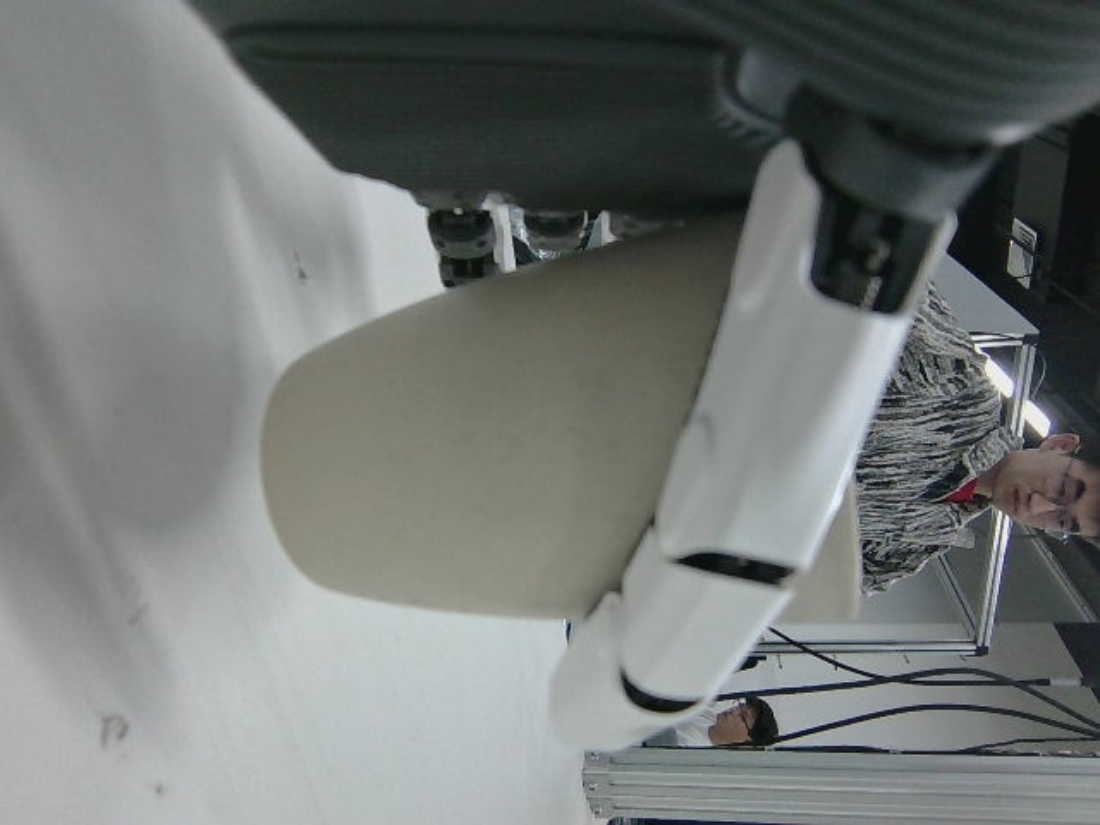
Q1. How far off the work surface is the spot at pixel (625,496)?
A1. It's 110 mm up.

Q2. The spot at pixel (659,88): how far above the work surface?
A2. Its height is 118 mm.

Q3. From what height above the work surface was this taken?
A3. The camera is at 120 mm.

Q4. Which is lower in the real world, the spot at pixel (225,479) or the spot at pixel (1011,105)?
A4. It's the spot at pixel (225,479).

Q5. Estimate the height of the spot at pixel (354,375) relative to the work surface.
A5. It's 65 mm up.

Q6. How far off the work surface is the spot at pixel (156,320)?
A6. It's 0 mm up.

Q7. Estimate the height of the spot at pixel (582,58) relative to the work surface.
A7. Its height is 111 mm.

